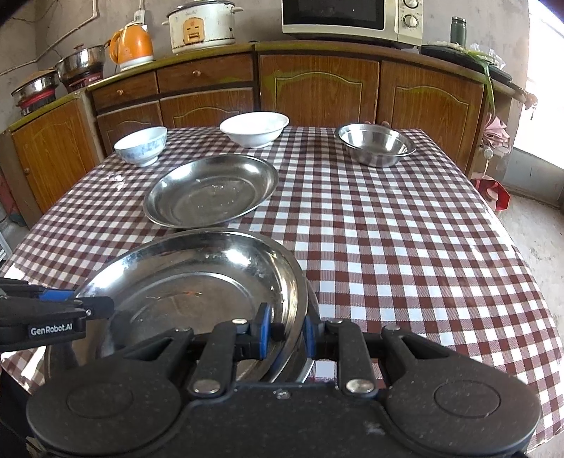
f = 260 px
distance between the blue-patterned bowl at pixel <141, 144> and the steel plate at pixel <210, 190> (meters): 0.21
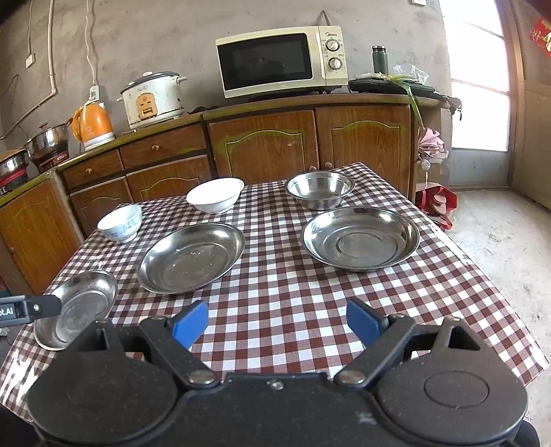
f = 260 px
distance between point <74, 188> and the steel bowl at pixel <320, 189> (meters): 1.10
